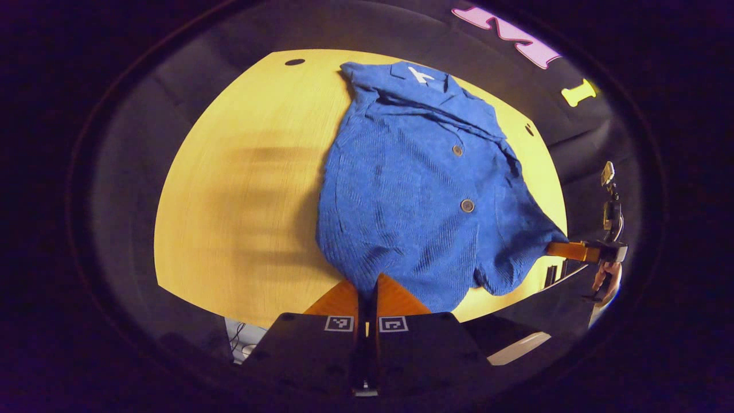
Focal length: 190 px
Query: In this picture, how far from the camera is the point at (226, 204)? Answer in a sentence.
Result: From the lens, the point at (226, 204) is about 210 mm away.
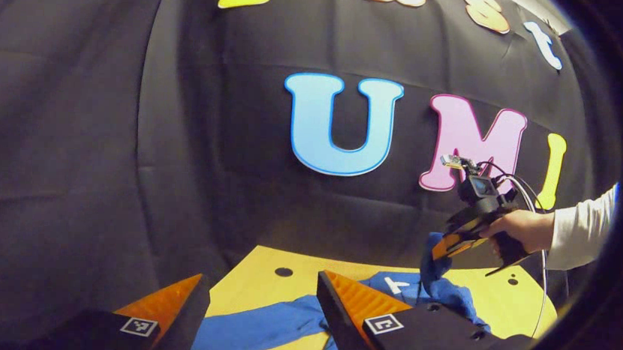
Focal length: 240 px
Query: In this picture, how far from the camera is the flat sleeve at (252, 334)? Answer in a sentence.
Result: From the lens, the flat sleeve at (252, 334) is about 341 mm away.
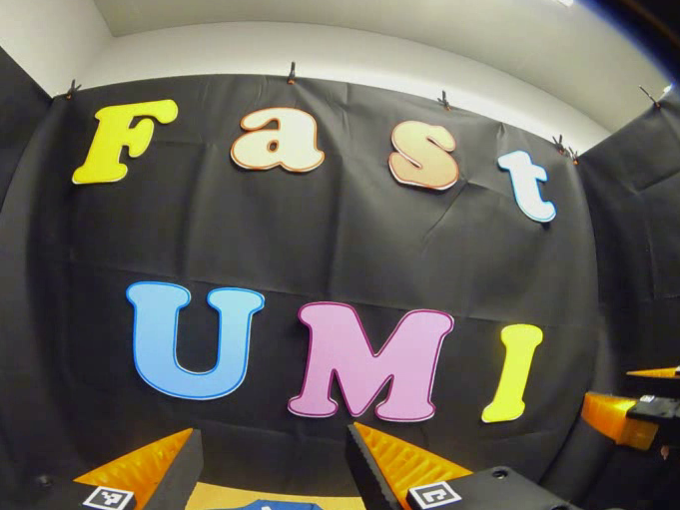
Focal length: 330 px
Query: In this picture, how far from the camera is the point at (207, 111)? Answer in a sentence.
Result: From the lens, the point at (207, 111) is about 719 mm away.
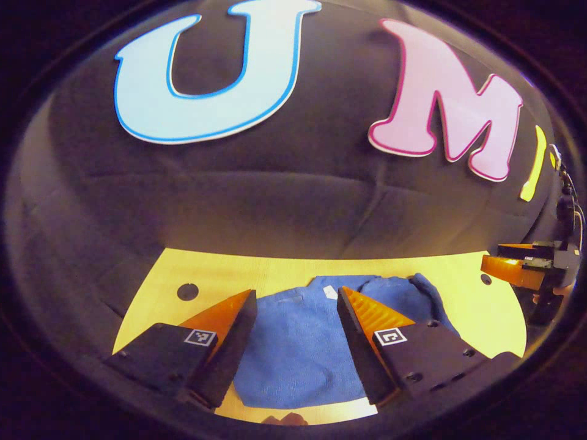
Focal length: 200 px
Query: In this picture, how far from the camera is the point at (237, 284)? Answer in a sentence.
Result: From the lens, the point at (237, 284) is about 414 mm away.
